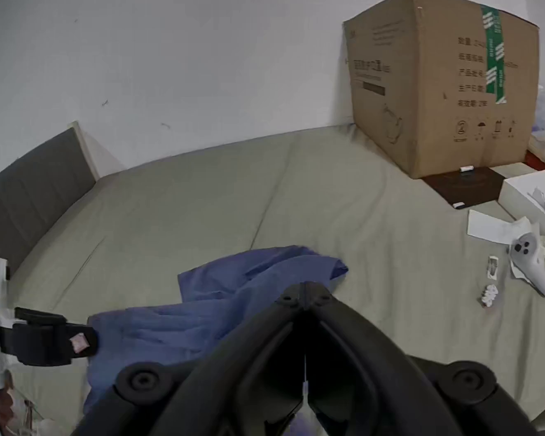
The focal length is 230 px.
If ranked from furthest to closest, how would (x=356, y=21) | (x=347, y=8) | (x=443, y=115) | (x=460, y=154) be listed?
(x=347, y=8)
(x=356, y=21)
(x=460, y=154)
(x=443, y=115)

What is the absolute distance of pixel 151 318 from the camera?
35.1 centimetres

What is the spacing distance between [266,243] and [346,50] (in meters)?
0.93

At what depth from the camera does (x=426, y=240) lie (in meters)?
0.38

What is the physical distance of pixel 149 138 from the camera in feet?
3.56

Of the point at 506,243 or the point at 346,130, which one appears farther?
the point at 346,130

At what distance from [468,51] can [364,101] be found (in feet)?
1.63

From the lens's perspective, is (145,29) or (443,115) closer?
(443,115)

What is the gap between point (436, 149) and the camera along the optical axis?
19.47 inches

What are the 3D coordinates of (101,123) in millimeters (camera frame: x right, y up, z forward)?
(-977, 481, 1017)

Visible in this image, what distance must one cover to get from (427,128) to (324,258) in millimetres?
428

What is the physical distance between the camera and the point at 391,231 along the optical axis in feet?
1.37

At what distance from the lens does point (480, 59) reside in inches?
12.82

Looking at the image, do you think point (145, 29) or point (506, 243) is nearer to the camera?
point (506, 243)

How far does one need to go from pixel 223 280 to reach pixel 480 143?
0.75m

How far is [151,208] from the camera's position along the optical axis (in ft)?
2.29

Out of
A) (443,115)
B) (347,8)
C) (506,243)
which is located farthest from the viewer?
(347,8)

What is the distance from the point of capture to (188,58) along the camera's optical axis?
2.811 feet

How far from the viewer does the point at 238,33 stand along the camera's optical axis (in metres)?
0.80

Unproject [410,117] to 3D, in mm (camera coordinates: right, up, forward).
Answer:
(349, 252, 486)

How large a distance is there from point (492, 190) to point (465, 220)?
17.8 cm

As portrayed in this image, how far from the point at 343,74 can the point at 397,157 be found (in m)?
0.56

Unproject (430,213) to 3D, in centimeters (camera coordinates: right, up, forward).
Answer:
(33.7, 0.1, 42.7)
